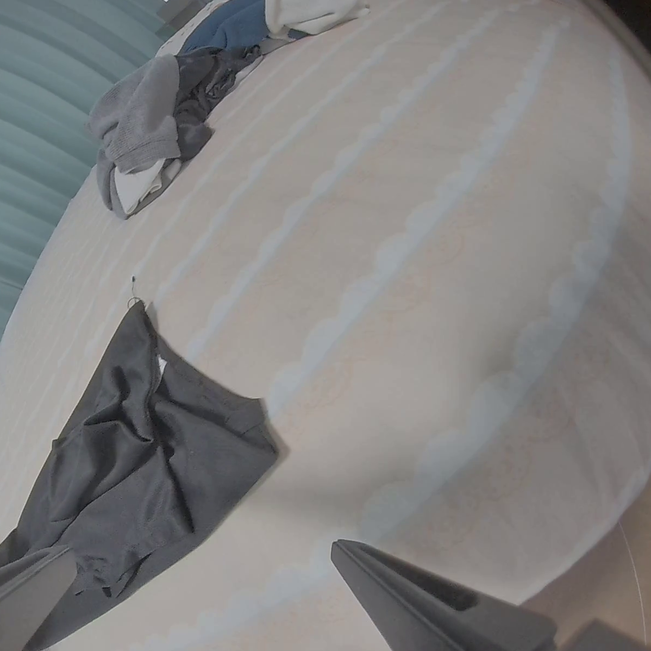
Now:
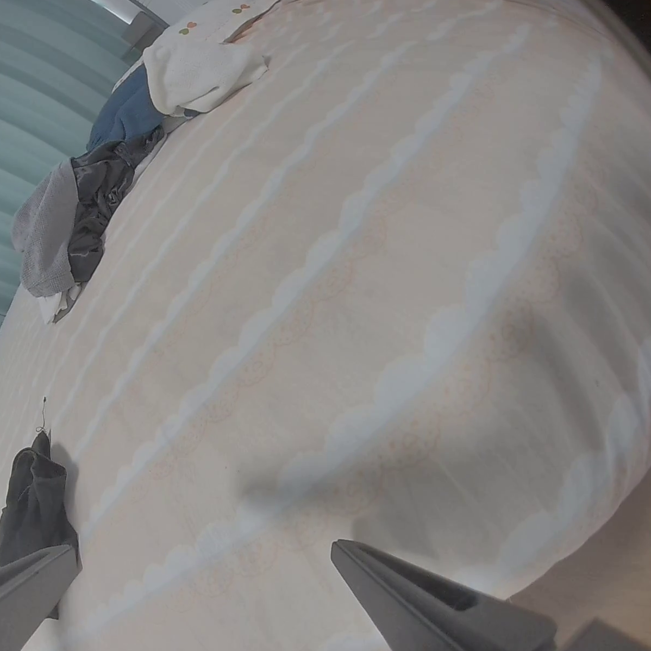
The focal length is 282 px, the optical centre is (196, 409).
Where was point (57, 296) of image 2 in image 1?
[154, 169]
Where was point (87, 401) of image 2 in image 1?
[250, 225]
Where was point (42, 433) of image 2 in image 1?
[142, 304]
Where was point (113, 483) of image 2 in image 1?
[366, 270]
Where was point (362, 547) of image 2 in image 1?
on the gripper
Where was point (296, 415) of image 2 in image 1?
out of view
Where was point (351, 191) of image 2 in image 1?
out of view
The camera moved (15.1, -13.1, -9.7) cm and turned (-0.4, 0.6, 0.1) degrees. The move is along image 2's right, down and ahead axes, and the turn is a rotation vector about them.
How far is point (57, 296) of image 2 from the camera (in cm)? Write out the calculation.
Same point in image 1: (154, 169)
Lens distortion: too large to triangulate
Depth by eye: about 37.2 cm
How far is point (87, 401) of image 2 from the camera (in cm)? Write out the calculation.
Same point in image 1: (250, 225)
Lens distortion: too large to triangulate
Depth by eye: about 28.3 cm
